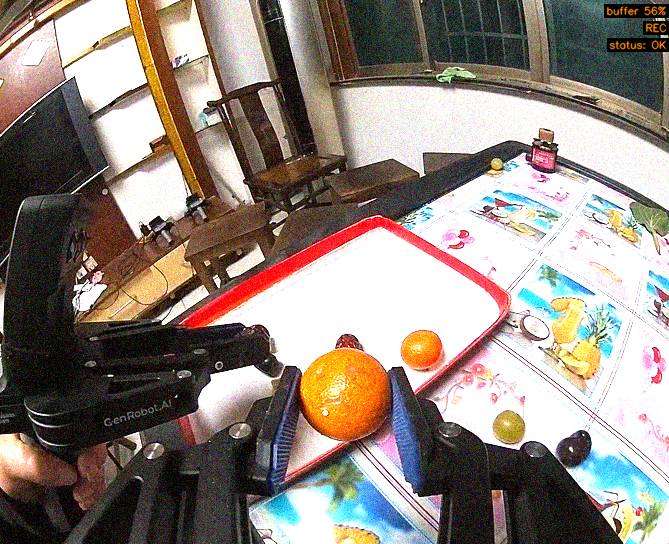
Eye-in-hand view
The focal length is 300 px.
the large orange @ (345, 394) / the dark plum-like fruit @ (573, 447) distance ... 0.18 metres.
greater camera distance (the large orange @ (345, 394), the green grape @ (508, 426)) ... The green grape.
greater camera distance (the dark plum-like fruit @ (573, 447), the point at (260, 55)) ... The point at (260, 55).
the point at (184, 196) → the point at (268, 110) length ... 0.80 metres.
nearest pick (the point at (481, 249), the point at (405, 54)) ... The point at (481, 249).
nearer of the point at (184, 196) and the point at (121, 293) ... The point at (121, 293).
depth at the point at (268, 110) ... 1.66 metres.
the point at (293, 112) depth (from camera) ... 1.64 metres.
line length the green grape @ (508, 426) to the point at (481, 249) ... 0.23 metres.
